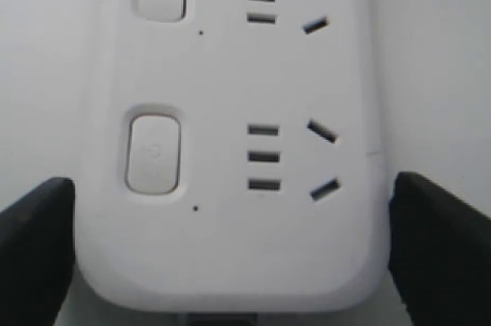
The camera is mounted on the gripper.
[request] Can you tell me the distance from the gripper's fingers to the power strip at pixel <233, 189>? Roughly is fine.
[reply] 0.01 meters
